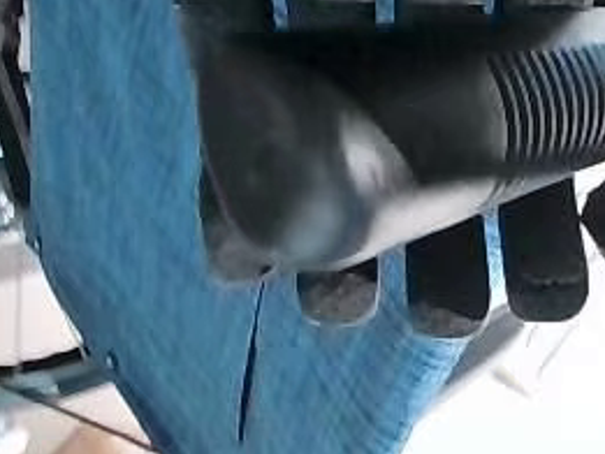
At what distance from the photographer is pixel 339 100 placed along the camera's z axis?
10.2 cm

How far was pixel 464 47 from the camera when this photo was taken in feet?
0.352

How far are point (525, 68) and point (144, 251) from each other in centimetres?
33.5

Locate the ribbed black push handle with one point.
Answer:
(420, 126)

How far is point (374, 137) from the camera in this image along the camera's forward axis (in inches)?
3.94

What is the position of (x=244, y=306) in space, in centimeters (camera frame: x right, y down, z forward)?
(-2.5, 3.6, 33.1)

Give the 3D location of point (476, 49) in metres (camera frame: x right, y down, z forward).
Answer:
(0.028, -0.028, 0.107)

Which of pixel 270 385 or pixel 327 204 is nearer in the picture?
pixel 327 204

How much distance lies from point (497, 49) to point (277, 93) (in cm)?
3.6

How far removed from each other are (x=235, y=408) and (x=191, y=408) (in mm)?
69

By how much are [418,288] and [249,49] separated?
7.0cm

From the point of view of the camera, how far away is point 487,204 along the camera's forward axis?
11.0 centimetres

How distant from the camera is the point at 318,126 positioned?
101mm

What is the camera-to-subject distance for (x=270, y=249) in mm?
106

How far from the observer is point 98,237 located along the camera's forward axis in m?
0.492

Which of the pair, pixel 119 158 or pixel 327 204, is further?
pixel 119 158

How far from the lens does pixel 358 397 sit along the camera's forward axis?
0.287m
